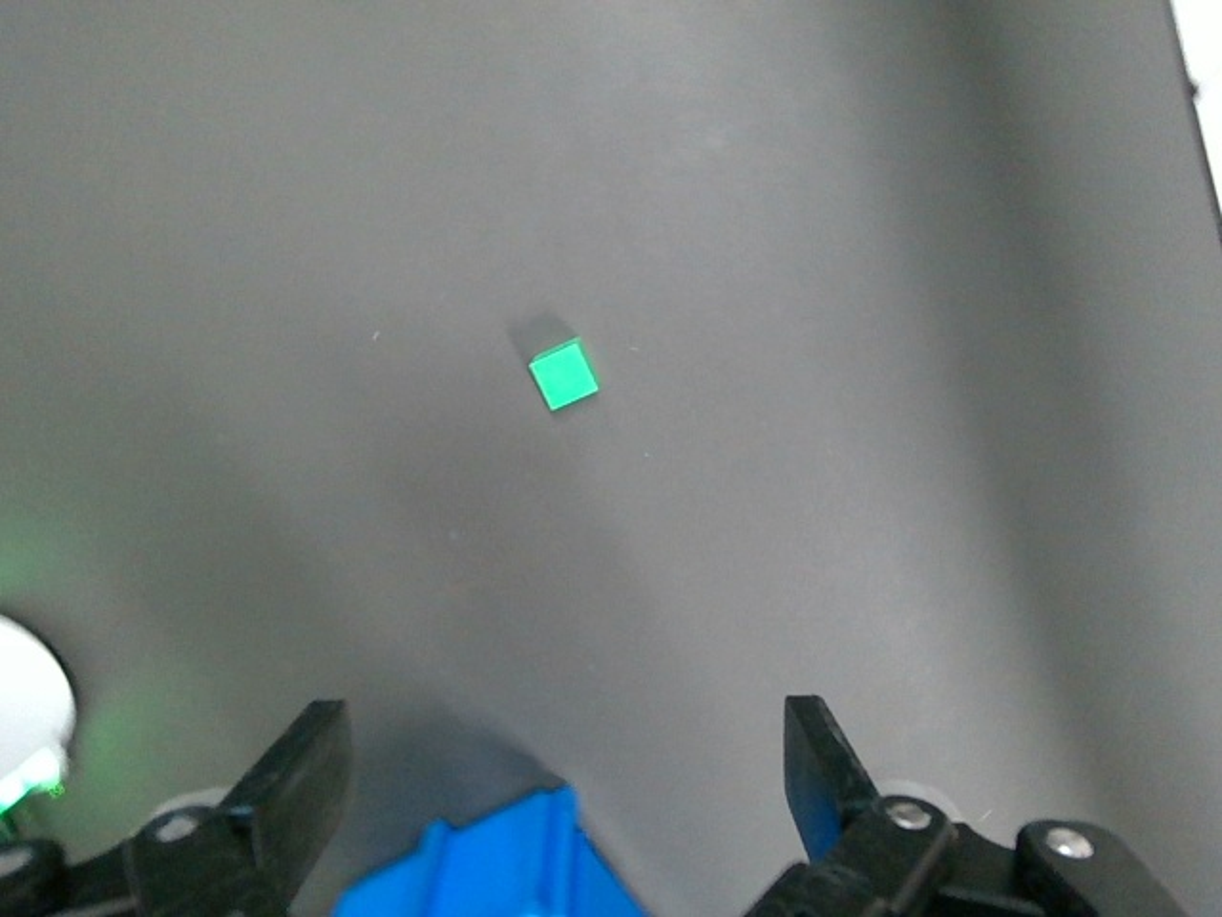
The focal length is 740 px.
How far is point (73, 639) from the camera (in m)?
0.602
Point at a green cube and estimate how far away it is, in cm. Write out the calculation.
Position in the image: (562, 371)
Edges: (552, 349), (575, 400)
Size in pixels = √((575 − 552)² + (400 − 349)²) = 56 px
Actual size ≈ 3.8 cm
Distance from the camera = focal length × actual size ÷ size in pixels = 740 × 3.8 ÷ 56 = 50.2 cm
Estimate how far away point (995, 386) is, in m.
0.534
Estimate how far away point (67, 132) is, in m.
0.485
